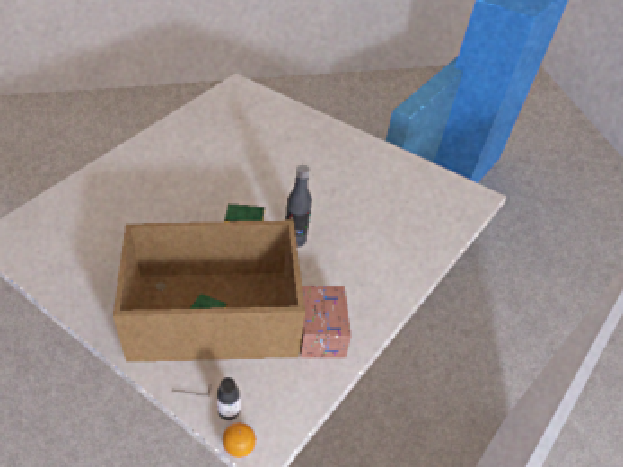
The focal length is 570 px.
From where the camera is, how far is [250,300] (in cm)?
134.3

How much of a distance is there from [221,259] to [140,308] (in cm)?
22.4

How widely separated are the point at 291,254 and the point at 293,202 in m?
0.186

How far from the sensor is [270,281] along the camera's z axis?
4.569 ft

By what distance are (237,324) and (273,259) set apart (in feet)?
0.906

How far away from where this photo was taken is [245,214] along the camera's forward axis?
1498 mm

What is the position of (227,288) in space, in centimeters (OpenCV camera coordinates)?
(-20.6, 13.1, 136.3)

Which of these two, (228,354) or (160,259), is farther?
(160,259)

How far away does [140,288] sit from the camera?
133.6 cm

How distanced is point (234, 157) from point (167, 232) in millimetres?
518

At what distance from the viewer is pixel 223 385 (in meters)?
1.060

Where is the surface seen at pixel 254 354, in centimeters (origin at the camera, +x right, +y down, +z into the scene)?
(-12.6, 26.3, 122.0)

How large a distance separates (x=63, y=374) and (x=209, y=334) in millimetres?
1306

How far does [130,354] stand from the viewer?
1.171 m

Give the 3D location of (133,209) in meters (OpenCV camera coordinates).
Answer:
(-0.489, -0.069, 1.531)

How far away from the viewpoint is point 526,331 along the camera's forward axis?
2540mm

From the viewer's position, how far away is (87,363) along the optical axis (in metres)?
2.186

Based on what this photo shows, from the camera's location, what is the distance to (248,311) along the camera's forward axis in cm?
111.3

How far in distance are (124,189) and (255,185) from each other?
1.222 feet
